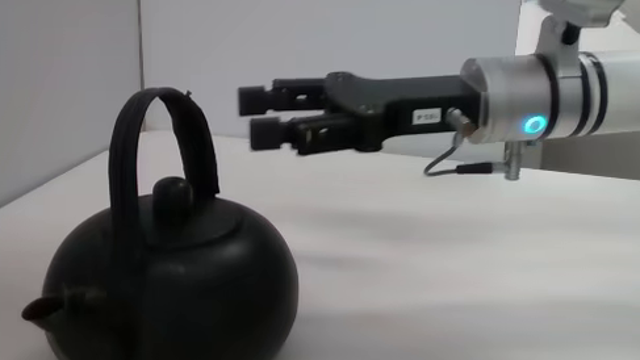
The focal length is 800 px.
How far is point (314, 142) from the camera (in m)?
0.463
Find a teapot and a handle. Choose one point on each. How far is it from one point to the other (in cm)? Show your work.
Teapot: pixel (164, 306), depth ≈ 38.2 cm
Handle: pixel (191, 129), depth ≈ 44.7 cm
Offset in the image plane ≈ 8.7 cm
Depth offset = 44.7 - 38.2 = 6.5 cm
Straight-line distance = √(offset in the image plane² + depth offset²) = √(8.7² + 6.5²) = 10.9 cm
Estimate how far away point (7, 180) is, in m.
0.672
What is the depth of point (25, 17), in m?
0.673
